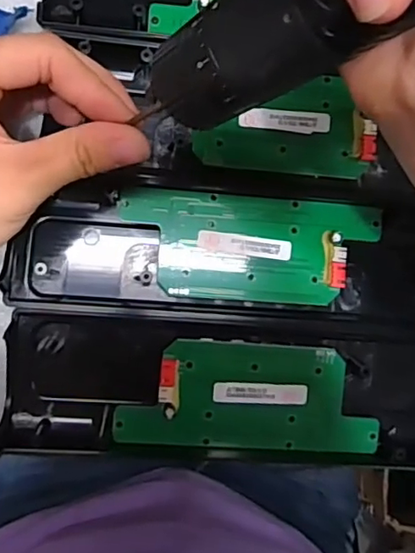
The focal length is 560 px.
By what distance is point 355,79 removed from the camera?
6.22 inches

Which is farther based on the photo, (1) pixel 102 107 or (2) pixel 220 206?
(2) pixel 220 206

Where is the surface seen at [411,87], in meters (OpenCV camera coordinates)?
(0.054, -0.050, 0.145)

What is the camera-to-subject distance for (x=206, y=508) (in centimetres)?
42.4

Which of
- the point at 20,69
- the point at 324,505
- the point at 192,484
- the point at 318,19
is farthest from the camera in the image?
the point at 324,505

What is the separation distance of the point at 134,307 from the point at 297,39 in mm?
181

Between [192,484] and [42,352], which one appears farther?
[192,484]

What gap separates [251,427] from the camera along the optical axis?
298 mm

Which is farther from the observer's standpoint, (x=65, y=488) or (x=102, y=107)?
(x=65, y=488)

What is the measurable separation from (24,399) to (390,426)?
195mm

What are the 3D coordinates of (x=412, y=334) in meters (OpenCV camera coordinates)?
(0.114, 0.032, 0.316)

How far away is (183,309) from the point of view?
0.293m

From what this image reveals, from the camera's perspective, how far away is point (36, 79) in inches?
8.16

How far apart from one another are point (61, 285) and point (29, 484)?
249 millimetres

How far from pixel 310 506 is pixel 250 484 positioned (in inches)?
2.44

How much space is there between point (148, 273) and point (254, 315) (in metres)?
0.060

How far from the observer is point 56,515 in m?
0.438

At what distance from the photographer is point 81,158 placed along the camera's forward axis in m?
0.218

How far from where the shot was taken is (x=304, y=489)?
47.5 cm

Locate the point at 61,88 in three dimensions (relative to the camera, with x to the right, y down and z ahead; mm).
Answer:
(-56, -73, 211)

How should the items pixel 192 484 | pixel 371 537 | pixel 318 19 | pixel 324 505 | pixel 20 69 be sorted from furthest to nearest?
pixel 371 537, pixel 324 505, pixel 192 484, pixel 20 69, pixel 318 19

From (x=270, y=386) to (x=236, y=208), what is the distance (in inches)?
3.70

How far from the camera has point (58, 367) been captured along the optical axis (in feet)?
0.954
